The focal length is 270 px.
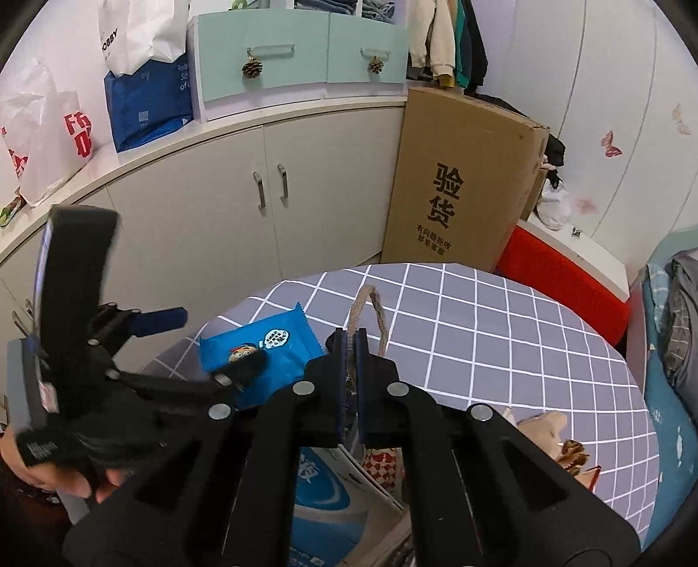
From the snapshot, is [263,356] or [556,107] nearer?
[263,356]

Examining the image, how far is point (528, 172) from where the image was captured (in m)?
0.652

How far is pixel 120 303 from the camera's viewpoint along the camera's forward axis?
1.611 ft

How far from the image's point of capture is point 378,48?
26.44 inches

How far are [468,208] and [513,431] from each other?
86.3 centimetres

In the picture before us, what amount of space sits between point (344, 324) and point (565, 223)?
1338 mm

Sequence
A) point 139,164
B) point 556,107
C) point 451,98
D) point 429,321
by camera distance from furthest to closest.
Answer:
point 556,107
point 451,98
point 139,164
point 429,321

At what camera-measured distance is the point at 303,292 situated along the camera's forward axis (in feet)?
0.818

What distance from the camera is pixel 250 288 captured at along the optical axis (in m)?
0.813

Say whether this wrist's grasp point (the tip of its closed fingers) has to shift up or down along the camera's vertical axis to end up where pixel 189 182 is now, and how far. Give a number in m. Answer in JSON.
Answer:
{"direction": "up", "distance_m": 0.226}

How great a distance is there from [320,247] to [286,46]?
67.6 centimetres

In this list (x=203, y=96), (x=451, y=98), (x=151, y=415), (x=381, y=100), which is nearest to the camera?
(x=151, y=415)

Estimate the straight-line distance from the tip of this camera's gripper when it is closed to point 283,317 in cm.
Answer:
10.0

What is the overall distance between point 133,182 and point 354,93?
70.8cm

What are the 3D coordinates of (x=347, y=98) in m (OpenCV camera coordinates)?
(-0.009, -0.533, 0.721)

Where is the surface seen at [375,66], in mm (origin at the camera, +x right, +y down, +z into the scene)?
(81, -666, 700)

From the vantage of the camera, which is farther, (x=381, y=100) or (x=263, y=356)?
(x=381, y=100)

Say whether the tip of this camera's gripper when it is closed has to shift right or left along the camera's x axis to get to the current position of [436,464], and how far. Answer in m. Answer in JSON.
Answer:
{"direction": "right", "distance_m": 0.018}

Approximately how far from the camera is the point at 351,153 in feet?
2.587

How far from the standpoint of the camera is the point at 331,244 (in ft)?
3.230

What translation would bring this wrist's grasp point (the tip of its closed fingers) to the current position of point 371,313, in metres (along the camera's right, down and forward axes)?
(0.017, 0.003, 0.107)

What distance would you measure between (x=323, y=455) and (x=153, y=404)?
0.285ft

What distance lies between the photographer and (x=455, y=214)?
0.856 meters

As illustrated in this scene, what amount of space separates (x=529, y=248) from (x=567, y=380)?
99.6cm

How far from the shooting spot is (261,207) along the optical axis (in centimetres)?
67.9

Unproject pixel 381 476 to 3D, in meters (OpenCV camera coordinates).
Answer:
(0.020, 0.131, 0.131)

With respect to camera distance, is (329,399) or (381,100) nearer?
(329,399)
